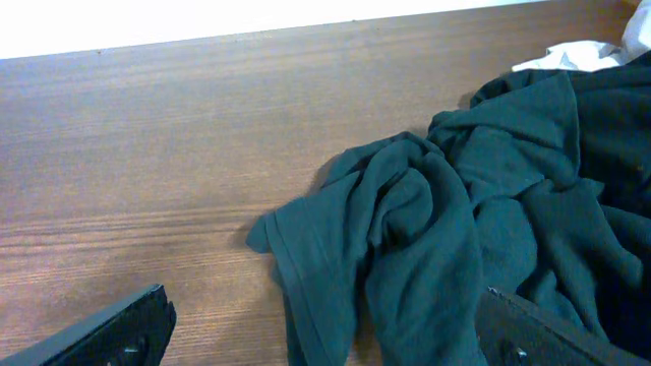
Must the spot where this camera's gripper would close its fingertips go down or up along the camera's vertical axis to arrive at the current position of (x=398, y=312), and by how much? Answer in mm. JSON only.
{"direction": "down", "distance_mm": 32}

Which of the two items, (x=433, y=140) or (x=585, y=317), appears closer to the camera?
(x=585, y=317)

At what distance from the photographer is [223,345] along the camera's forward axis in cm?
21.3

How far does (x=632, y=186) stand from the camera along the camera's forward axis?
7.90 inches

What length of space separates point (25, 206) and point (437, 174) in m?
0.372

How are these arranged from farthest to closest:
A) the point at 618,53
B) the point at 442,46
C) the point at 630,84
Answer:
the point at 442,46 → the point at 618,53 → the point at 630,84

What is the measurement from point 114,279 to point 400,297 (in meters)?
0.216

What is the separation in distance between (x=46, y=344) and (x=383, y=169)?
0.204m

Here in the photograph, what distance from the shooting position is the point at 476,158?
245 millimetres

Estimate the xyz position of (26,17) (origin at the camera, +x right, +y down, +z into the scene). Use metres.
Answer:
(-0.464, -0.258, 0.515)

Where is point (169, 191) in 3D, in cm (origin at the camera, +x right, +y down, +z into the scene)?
(-14.5, 0.9, 31.2)

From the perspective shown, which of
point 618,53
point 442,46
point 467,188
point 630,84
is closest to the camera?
point 467,188

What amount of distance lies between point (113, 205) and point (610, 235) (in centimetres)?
36.6

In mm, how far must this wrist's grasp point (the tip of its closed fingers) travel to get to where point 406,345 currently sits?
89

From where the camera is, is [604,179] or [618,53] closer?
[604,179]

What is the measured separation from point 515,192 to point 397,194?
0.075 m

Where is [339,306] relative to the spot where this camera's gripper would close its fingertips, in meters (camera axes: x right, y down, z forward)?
(0.010, 0.039, 0.099)

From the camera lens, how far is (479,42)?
479 mm

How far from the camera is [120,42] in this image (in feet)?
1.820

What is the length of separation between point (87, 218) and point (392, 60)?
0.404 metres

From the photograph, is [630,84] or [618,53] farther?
[618,53]

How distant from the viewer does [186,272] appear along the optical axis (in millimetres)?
251

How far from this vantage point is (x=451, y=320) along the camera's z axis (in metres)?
0.157

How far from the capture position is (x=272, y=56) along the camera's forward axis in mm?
490

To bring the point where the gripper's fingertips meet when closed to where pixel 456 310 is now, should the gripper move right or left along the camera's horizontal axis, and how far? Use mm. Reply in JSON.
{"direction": "right", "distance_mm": 65}

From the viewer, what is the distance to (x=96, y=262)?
26.3 centimetres

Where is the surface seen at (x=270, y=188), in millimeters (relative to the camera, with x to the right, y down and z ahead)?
(-49, 6, 306)
